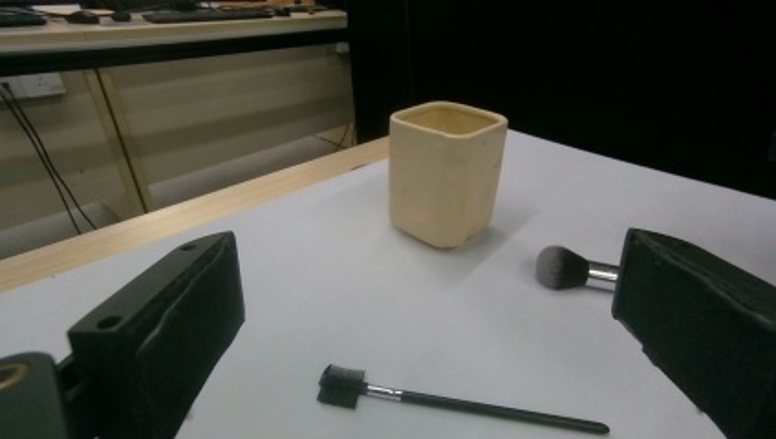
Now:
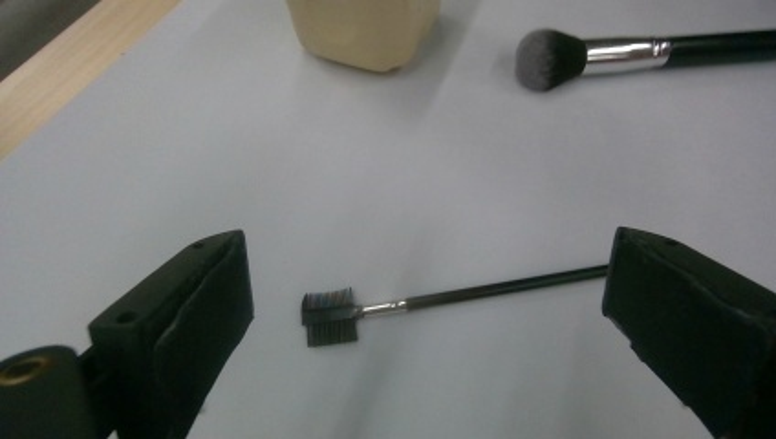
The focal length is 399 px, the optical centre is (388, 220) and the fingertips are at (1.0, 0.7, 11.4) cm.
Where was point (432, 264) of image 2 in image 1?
[432, 376]
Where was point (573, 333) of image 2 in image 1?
out of view
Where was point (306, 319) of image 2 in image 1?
[323, 380]
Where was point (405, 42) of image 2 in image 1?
[458, 231]
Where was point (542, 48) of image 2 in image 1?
[553, 256]
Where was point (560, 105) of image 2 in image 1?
[566, 302]
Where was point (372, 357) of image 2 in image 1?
[362, 426]
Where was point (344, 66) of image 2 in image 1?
[415, 239]
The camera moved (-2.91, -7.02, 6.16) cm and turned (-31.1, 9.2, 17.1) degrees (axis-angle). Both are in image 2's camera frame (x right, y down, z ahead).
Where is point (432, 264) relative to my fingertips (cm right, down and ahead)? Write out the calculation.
Same point in image 1: (432, 376)
Lens distortion: small
Without the rotation = (432, 376) rotated by (31.1, -9.2, -17.1) degrees = (376, 145)
Disparity in y = 145 - 264 = -119 px
Pixels from centre = 145 - 220 = -75 px
Depth = (focal length * move down - pixels from centre * move ahead) / disparity = (399 * (-7.02) - (-75) * 6.16) / (-119) = (-2800.98 - (-462)) / (-119) = -2338.98 / (-119) = 19.7 cm
Right of the camera = (x - centre x) * depth / focal length = (432 - 388) * 19.7 / 399 = 2.2 cm
Down from the camera = (y - centre y) * depth / focal length = (264 - 220) * 19.7 / 399 = 2.2 cm
From the fingertips = (right, down, depth) - fingertips = (2.2, 2.2, 19.7) - (1.0, 0.7, 11.4) = (1.2, 1.5, 8.3) cm
Between the fingers? no
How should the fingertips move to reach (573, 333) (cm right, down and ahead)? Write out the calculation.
Same point in image 1: out of view, so can't triangulate
Depth by eye ~ 17.8 cm
Right of the camera = (x - centre x) * depth / focal length = (573 - 388) * 17.8 / 399 = 8.3 cm
Down from the camera = (y - centre y) * depth / focal length = (333 - 220) * 17.8 / 399 = 5.0 cm
From the fingertips = (right, down, depth) - fingertips = (8.3, 5.0, 17.8) - (1.0, 0.7, 11.4) = (7.3, 4.3, 6.4) cm
Between the fingers? no
